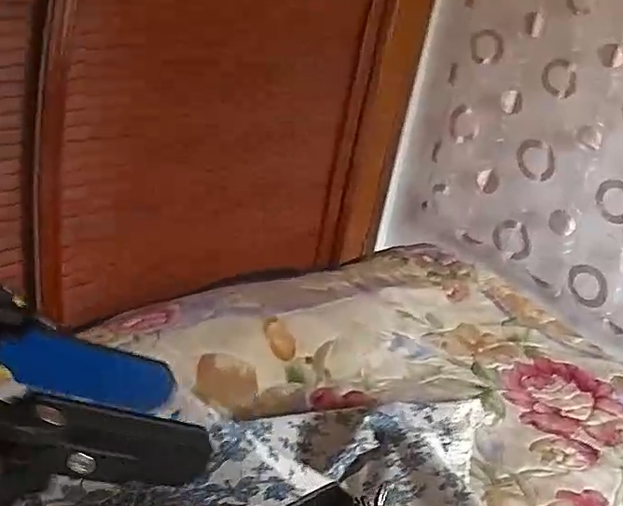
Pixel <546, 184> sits 76.8 in from the camera.
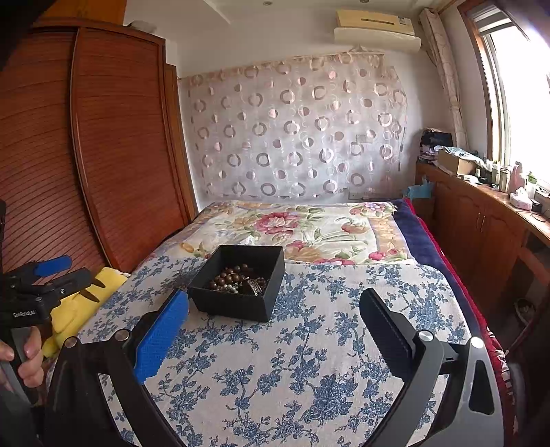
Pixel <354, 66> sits 57.7 in from the camera.
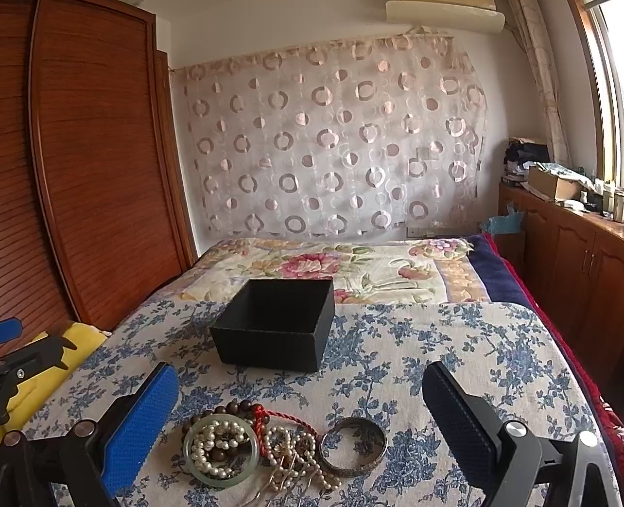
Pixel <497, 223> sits 63.3 in from the camera.
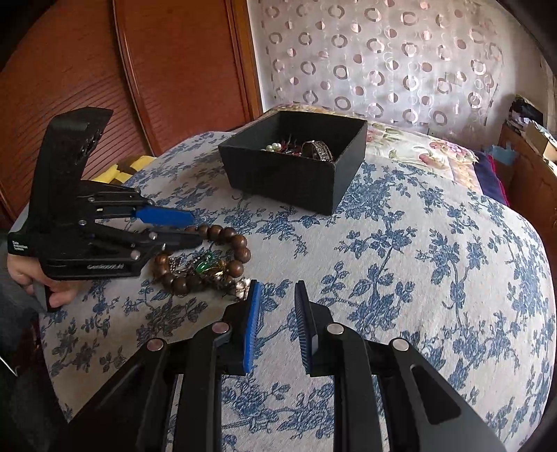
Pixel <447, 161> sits 30.2 in from the camera.
